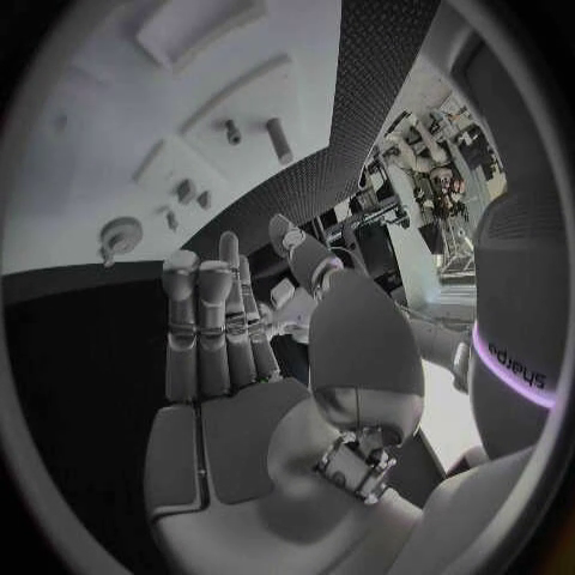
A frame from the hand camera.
**Roughly how far is the point at column 392, row 138 from the point at column 304, row 302 in the actual scene? Tell me briefly.**
2.461 m

**How much distance lies between the point at column 421, row 217 and the grey peg at column 278, row 140, point to point? Tell me briefly. If it isn't there, say "missing".**
~3.232 m

**Looking at this photo, what's the depth of the point at column 409, row 232? Tell me briefly.**
2.378 m, roughly.

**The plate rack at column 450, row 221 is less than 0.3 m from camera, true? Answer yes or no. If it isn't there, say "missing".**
missing

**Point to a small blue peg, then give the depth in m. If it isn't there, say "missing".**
missing

